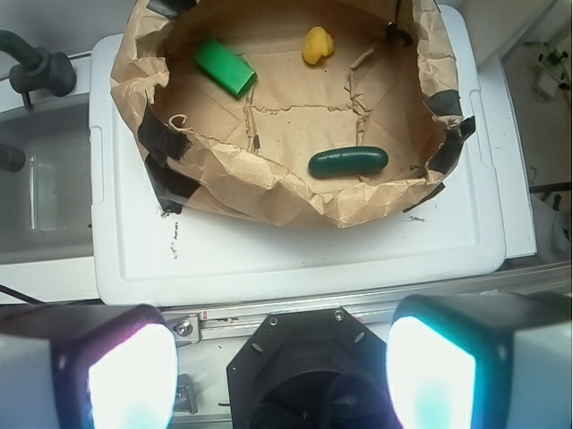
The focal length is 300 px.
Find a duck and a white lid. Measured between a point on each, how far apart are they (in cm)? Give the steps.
Duck: at (316, 45), depth ≈ 28.5 cm
White lid: at (296, 249), depth ≈ 28.8 cm
Difference across the image ≈ 20.3 cm
Depth difference = 28.8 − 28.5 = 0.3 cm
Distance = √(difference across the image² + depth difference²) = √(20.3² + 0.3²) = 20.3 cm
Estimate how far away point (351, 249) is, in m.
0.287
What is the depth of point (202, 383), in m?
0.280
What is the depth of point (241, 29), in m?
0.297
